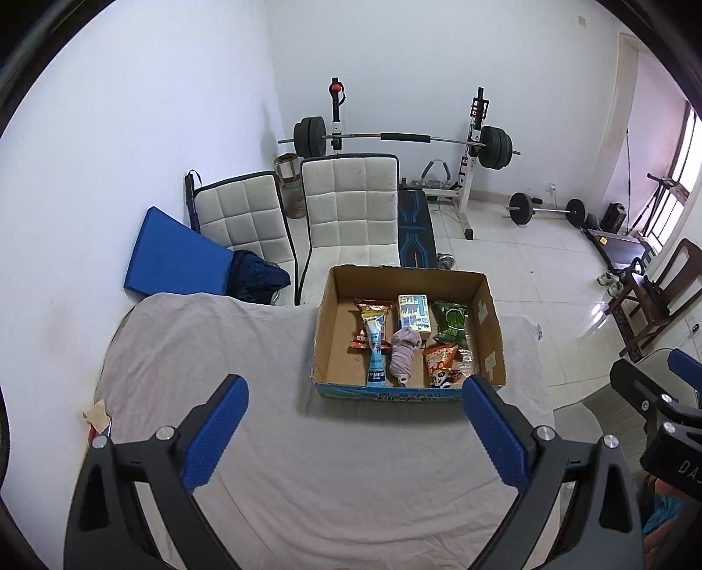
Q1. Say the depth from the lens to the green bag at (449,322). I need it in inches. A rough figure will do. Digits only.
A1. 21

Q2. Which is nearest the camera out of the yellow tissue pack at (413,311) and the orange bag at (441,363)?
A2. orange bag

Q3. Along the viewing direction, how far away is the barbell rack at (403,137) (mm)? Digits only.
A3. 1595

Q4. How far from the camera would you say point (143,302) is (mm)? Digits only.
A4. 649

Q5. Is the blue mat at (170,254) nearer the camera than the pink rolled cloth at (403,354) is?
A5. no

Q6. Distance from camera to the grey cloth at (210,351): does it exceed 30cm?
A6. yes

